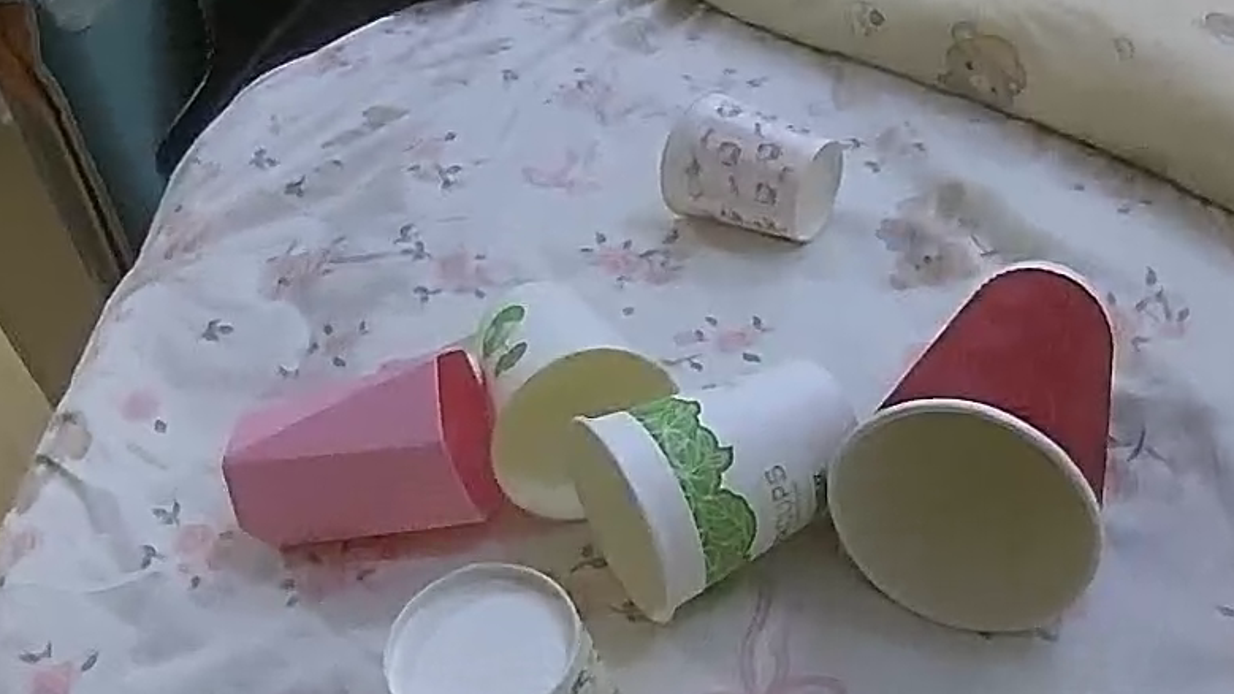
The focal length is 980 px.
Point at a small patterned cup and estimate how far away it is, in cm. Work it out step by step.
Pixel: (753, 168)
Endpoints: (663, 147), (836, 191)
Apparent size = √((836 − 663)² + (191 − 147)²) = 179 px
Real size ≈ 8.8 cm
Distance = focal length × real size / apparent size = 980 × 8.8 / 179 = 48.2 cm
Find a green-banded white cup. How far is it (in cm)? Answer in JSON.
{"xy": [715, 479], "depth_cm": 29.5}
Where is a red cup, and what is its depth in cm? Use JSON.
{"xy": [984, 447], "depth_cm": 26.7}
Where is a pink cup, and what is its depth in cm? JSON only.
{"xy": [363, 453], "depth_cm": 33.1}
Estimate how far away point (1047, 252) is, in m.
0.42
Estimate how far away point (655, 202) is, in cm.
52.1
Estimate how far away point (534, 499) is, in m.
0.35
